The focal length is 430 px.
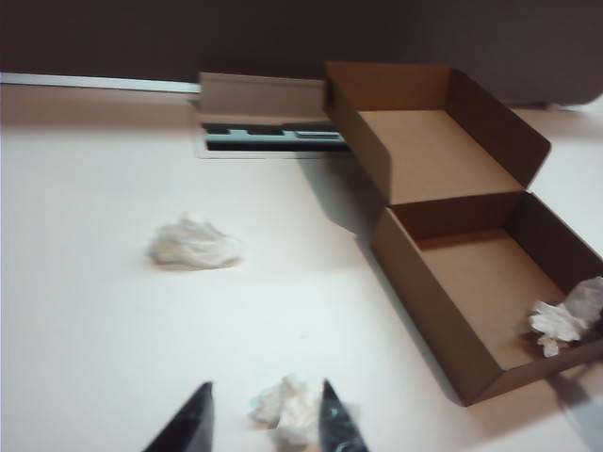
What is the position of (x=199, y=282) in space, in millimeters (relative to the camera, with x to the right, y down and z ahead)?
(-100, 51, 390)

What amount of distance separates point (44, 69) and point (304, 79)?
34.2 centimetres

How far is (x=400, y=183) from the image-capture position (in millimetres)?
466

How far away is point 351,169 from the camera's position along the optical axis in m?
0.569

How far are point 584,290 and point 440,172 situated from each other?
18.8 cm

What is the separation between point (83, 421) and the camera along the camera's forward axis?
29.0cm

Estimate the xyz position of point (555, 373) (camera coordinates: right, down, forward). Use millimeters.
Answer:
(229, 136, 400)

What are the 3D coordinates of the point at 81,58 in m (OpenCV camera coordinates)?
(-0.286, -0.211, 0.539)

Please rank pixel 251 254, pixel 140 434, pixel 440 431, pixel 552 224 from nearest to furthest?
pixel 140 434
pixel 440 431
pixel 251 254
pixel 552 224

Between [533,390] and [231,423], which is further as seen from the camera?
[533,390]

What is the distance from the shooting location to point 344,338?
380 mm

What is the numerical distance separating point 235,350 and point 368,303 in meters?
0.137

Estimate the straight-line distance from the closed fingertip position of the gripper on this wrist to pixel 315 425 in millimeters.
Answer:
253

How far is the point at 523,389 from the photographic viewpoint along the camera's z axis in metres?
0.383

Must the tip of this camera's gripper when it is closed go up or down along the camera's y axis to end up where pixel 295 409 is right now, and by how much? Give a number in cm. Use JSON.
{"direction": "down", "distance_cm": 9.6}

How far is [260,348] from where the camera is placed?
35.6 cm

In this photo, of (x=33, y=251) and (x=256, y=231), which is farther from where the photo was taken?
(x=256, y=231)

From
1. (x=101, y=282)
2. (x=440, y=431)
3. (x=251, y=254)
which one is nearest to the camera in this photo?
(x=440, y=431)

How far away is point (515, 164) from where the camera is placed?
1.703 feet

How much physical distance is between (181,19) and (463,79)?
37.7 cm

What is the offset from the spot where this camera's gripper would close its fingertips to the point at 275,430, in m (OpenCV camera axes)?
(-0.015, 0.110, 0.218)

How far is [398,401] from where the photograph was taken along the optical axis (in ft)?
1.143

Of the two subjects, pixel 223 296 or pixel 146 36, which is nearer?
pixel 223 296

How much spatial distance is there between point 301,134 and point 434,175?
207 millimetres

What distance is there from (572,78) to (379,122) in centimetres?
48.3

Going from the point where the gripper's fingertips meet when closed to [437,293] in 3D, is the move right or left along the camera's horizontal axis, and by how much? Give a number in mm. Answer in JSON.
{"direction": "right", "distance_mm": 120}

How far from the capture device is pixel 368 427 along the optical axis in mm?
328
